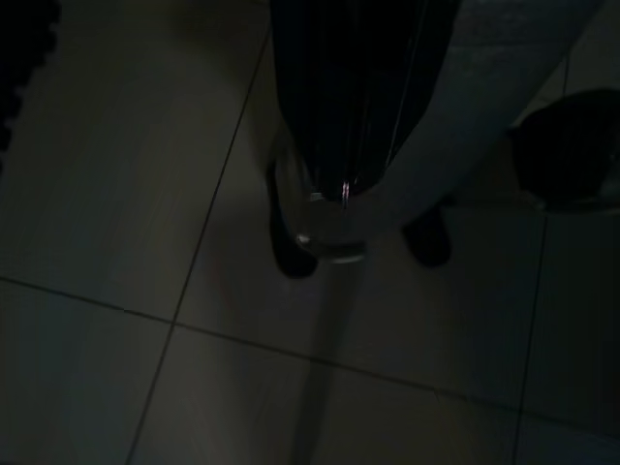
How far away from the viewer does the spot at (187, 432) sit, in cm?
56.6 cm.
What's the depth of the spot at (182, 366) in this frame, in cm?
57.8 cm.
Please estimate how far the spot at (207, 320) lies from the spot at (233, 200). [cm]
19.3 cm.
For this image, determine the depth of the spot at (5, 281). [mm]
567 mm.
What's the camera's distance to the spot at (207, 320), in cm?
59.1 cm.
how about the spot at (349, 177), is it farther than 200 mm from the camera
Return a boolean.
False
